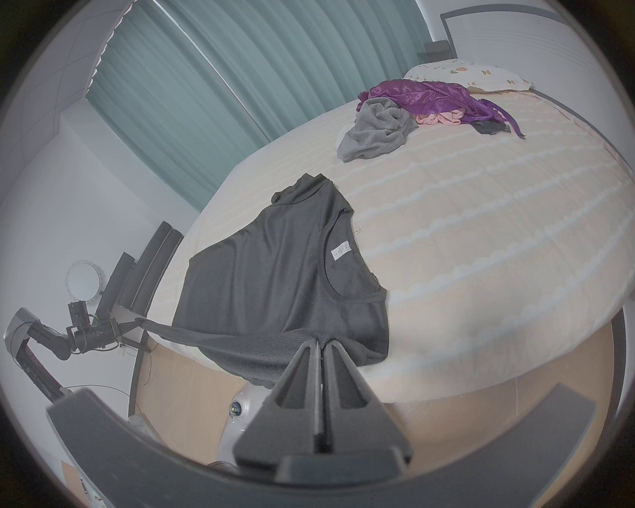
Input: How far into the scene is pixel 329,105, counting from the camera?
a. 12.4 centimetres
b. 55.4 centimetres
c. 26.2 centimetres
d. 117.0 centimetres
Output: d.
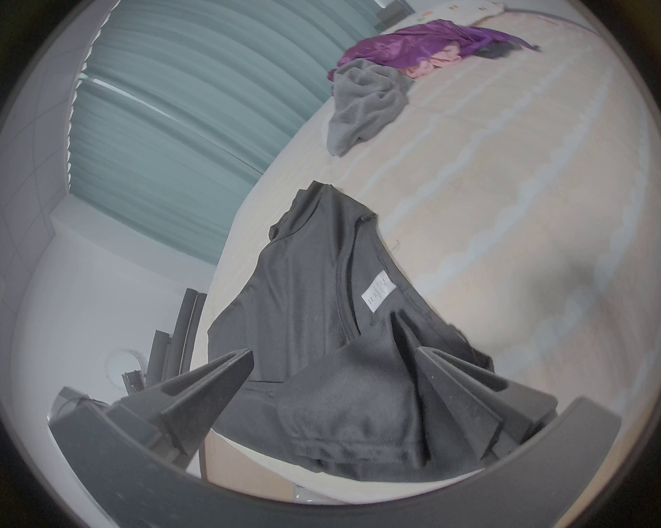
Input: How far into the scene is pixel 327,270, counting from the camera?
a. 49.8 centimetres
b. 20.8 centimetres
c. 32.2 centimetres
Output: b.
